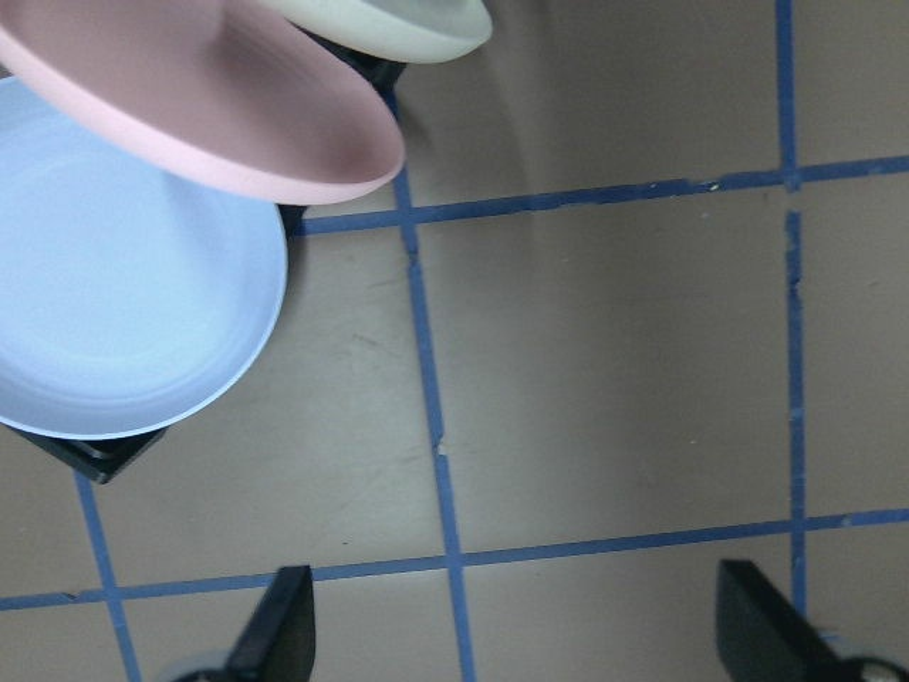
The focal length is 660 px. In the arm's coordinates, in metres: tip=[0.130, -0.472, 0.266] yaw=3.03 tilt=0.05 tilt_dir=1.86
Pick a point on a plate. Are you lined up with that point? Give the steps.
Plate: pixel (209, 88)
Spot straight below the gripper: (472, 365)
Gap right in the picture: about -0.109 m
Gap up in the picture: about 0.146 m
Picture right, in the arm's axes = (cos(yaw), sin(yaw)) = (cos(3.03), sin(3.03)) = (-0.994, 0.111)
Picture up, in the arm's axes = (-sin(yaw), cos(yaw)) = (-0.111, -0.994)
Move = gap right * picture right + gap up * picture up = -0.109 * (-0.994, 0.111) + 0.146 * (-0.111, -0.994) = (0.092, -0.157) m
Target = tip + move = (0.130, -0.472) + (0.092, -0.157) = (0.222, -0.629) m
Distance to move = sqrt(0.092^2 + (-0.157)^2) = 0.182 m
Lined up (within 0.02 m)? 0.182 >= 0.02, so no
